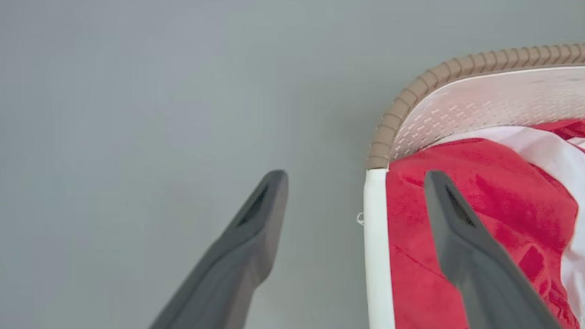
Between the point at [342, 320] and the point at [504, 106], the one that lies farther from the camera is the point at [342, 320].
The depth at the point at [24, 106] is 0.311 metres.
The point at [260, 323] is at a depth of 0.282 metres.
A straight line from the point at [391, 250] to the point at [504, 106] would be 0.122 metres long.
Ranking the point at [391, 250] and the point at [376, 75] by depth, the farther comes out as the point at [376, 75].
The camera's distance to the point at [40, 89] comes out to 0.313 metres.
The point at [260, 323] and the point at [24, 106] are 0.267 metres apart.
